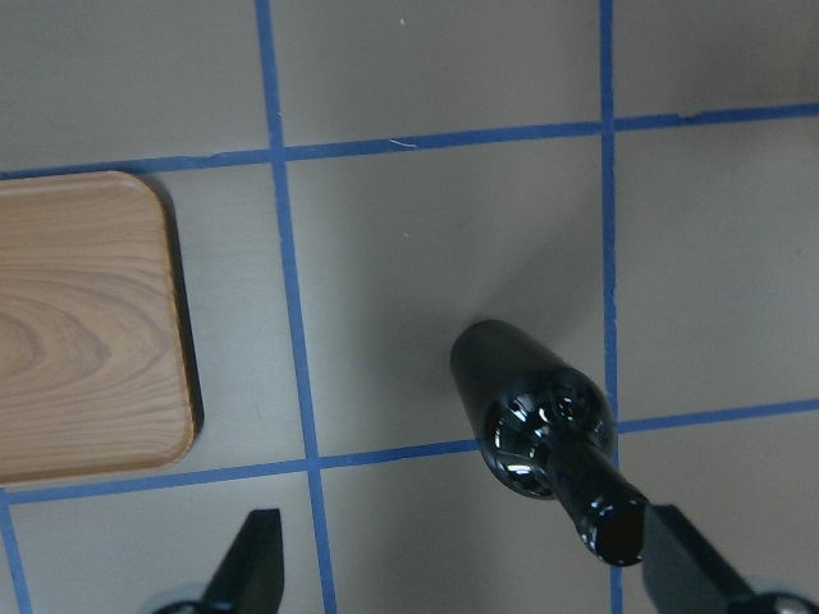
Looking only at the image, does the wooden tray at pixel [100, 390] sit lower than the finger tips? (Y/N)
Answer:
N
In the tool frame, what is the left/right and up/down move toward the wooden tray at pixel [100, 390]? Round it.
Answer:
left 25 cm; down 4 cm
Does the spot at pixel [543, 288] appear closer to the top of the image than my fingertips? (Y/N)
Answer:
Y
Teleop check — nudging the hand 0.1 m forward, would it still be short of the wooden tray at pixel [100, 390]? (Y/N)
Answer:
Y
